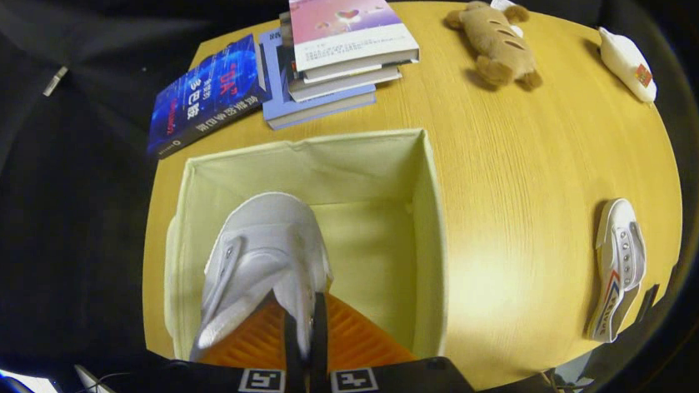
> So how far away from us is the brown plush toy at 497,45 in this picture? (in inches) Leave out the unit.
11.8
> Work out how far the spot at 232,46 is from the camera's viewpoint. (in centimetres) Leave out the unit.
37.2
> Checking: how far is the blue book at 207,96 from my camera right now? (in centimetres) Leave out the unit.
35.8
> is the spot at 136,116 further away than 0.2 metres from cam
yes
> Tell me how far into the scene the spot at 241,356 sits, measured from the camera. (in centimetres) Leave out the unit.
7.6
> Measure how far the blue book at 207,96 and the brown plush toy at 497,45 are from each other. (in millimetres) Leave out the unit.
457
